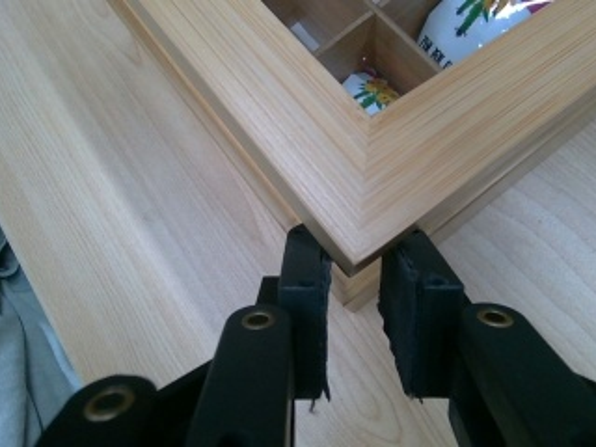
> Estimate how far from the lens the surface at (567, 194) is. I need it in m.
approx. 0.196 meters
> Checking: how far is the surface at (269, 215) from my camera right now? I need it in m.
approx. 0.221 meters
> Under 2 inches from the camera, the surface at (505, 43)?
no
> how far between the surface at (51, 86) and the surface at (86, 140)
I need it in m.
approx. 0.052 meters
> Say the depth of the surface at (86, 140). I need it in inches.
approx. 10.1 inches
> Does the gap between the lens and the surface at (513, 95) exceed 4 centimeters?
yes
